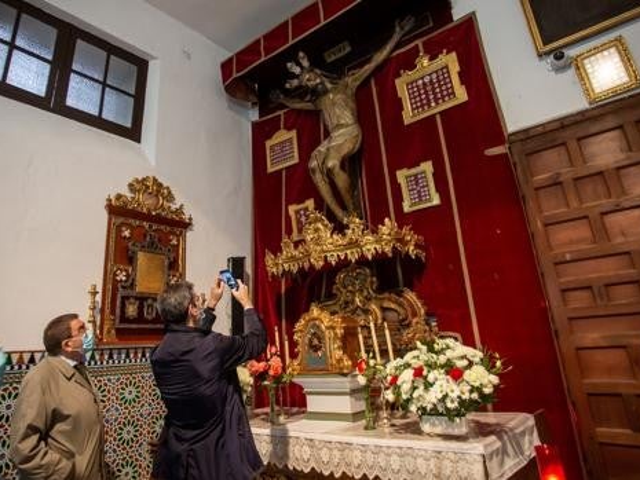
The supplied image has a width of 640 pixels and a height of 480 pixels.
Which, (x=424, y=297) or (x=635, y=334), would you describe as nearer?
(x=635, y=334)

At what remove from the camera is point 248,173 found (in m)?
5.30

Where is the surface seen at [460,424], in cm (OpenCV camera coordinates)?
(76, 100, 224)

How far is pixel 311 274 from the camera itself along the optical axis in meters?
4.42

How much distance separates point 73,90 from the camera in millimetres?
3704

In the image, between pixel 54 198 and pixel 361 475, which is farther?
pixel 54 198

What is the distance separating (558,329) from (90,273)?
375cm

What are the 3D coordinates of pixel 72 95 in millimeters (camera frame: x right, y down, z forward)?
(-2387, -1391, 3680)

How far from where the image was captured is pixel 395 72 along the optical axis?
438cm

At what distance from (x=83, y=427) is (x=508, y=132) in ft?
12.5

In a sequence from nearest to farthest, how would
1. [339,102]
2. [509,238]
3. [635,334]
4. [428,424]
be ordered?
[428,424], [635,334], [509,238], [339,102]

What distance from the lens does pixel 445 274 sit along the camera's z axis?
145 inches

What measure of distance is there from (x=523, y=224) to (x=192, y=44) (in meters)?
4.42

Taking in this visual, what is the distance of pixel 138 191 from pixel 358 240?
219 cm

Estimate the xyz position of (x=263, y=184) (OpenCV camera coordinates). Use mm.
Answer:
(-741, -713, 5153)

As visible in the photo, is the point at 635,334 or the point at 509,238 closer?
the point at 635,334

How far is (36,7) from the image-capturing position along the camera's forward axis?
359 cm

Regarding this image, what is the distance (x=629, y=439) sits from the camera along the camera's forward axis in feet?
9.14

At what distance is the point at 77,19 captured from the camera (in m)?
3.81

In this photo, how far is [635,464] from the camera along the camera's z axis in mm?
2761

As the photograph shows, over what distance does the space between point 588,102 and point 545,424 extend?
2459mm

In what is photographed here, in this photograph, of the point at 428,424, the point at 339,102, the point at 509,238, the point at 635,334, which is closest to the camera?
the point at 428,424

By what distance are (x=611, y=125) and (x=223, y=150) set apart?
3857 millimetres
